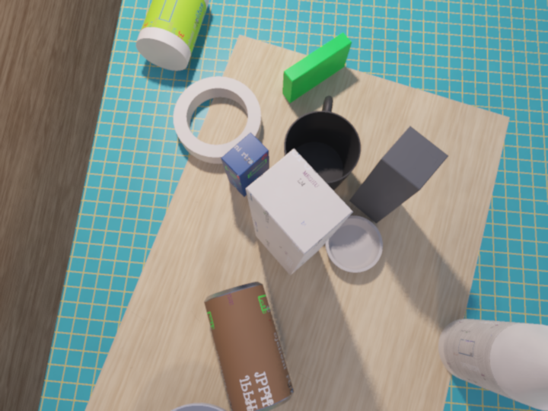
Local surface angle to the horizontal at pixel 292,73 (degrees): 1 degree
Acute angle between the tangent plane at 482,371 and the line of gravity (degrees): 0 degrees
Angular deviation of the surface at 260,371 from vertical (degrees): 77 degrees
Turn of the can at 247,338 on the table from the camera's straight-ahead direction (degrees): 19 degrees
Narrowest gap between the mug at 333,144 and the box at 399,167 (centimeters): 1.6 cm
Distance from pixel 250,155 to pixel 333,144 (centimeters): 12.7 cm
